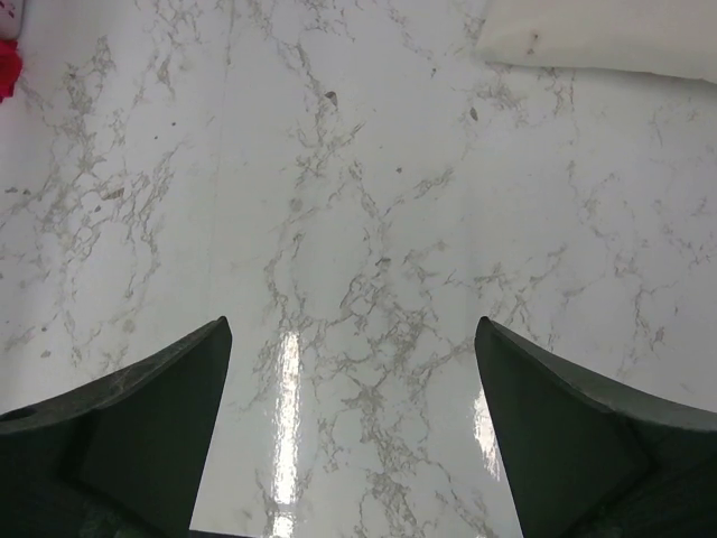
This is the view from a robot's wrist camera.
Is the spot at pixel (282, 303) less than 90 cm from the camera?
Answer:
Yes
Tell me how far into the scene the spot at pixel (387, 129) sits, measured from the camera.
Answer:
Close to 39.0 cm.
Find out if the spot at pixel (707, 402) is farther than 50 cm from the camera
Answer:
No
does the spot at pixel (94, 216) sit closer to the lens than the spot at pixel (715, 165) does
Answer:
No
